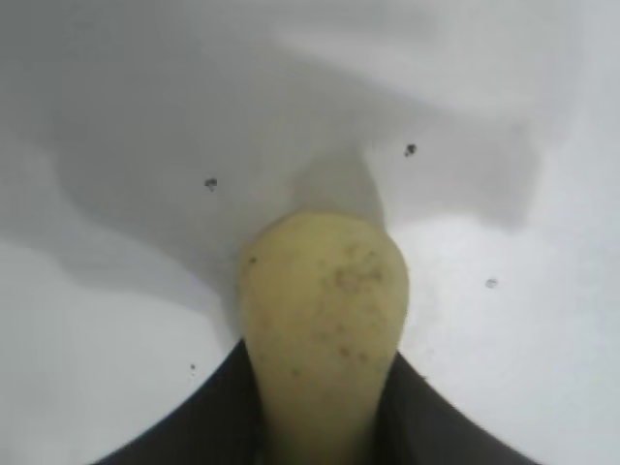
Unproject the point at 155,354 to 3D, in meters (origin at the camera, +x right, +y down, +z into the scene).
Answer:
(-0.043, 0.036, 0.137)

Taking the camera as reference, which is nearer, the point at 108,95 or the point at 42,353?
the point at 108,95

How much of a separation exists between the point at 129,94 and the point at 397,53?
0.058m

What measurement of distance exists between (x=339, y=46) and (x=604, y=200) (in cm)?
7.2

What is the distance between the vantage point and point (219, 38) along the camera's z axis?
10.3 cm

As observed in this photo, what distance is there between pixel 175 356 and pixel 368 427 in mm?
70

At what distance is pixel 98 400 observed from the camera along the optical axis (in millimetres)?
144

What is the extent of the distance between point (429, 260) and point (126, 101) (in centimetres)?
7.9

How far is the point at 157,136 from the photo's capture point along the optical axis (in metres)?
0.111

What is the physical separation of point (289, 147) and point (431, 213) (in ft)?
0.122

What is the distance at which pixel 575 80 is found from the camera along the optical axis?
0.349 feet

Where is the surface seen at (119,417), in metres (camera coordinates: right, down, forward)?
(-0.056, 0.057, 0.146)

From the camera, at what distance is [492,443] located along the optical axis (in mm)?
70

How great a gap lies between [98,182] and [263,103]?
0.043 metres

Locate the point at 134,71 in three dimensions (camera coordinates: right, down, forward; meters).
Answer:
(-0.038, -0.032, 0.105)

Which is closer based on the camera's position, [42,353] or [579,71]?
[579,71]

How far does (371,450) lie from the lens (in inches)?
3.40

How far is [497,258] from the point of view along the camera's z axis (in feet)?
0.407

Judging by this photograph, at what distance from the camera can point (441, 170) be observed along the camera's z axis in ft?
0.374

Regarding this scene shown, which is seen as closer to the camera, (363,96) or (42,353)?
(363,96)

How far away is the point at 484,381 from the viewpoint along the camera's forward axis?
14.0 centimetres
